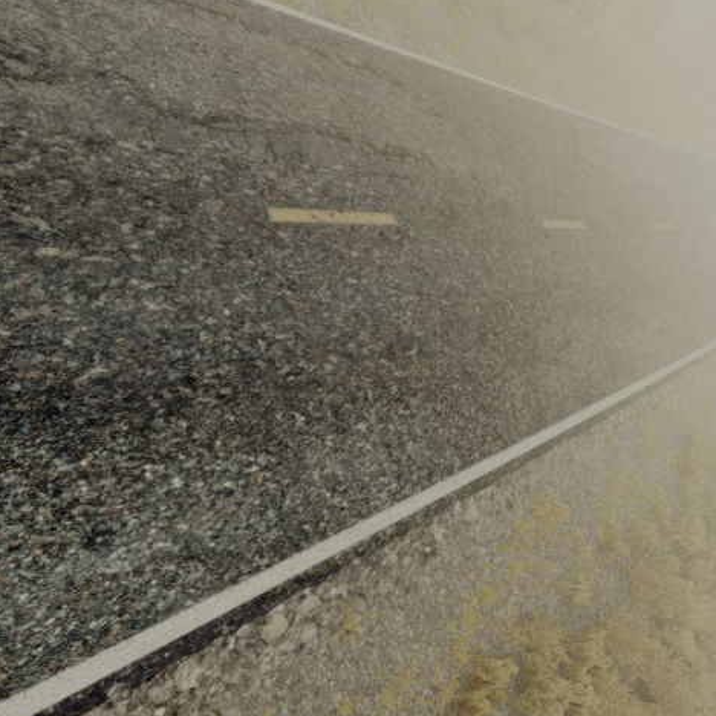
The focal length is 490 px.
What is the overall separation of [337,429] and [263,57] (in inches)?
201

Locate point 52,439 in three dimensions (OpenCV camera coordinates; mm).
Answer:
(-2275, 616, 3809)

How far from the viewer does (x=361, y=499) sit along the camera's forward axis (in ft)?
16.9

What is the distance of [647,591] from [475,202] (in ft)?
22.0

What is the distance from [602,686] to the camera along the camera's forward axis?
19.5 feet

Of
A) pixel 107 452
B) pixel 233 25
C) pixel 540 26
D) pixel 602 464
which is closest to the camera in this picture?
pixel 107 452

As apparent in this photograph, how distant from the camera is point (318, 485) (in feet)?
16.1

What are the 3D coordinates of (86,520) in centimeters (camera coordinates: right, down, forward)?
(-201, 121, 376)

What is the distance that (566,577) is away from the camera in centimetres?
673

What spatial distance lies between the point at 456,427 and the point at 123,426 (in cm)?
388

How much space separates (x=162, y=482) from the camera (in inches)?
163

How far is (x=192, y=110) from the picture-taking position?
5621 millimetres

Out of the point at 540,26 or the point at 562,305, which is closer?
the point at 562,305

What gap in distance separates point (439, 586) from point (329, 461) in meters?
2.02

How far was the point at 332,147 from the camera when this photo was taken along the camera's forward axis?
22.1 feet

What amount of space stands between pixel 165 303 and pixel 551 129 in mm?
10731

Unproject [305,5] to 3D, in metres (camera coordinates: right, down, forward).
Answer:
(-0.82, -5.67, 7.97)

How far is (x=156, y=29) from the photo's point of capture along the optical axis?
582 cm

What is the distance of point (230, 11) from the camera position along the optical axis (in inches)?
263

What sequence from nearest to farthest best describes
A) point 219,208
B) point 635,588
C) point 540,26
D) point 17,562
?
point 17,562
point 219,208
point 635,588
point 540,26

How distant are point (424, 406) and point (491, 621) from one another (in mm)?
2651

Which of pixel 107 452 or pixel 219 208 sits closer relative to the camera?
pixel 107 452

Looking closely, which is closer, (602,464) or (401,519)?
(401,519)
